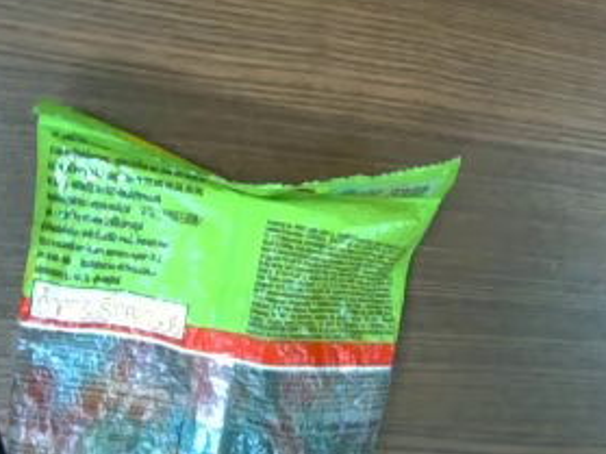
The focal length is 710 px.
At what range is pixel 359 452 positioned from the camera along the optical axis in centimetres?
25.1

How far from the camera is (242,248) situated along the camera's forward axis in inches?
9.17

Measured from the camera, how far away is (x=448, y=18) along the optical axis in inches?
10.62

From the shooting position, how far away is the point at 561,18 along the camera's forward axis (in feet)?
0.915

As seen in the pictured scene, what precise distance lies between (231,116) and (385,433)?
13.7 cm

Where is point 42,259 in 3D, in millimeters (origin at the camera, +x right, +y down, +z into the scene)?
(-84, 10, 235)

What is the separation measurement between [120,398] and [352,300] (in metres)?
0.083

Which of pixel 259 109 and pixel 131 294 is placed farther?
pixel 259 109

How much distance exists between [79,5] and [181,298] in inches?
4.20

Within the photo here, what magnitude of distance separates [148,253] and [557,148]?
0.168 meters

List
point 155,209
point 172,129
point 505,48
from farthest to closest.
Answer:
point 505,48
point 172,129
point 155,209

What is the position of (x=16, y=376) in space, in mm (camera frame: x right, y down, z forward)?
(-97, 50, 250)

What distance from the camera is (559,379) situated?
0.967ft

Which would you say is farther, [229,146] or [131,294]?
[229,146]

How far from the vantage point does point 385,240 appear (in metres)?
0.245

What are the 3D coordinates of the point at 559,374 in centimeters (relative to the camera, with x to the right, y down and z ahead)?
(10.9, 6.2, 29.4)

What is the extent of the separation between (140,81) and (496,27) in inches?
5.49

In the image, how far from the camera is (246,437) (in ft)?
0.795

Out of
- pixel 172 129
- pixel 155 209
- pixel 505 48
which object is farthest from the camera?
pixel 505 48

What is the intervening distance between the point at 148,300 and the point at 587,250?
7.08 inches

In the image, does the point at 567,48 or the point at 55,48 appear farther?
the point at 567,48

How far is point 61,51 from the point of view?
245mm

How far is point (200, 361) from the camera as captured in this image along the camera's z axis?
0.238 m
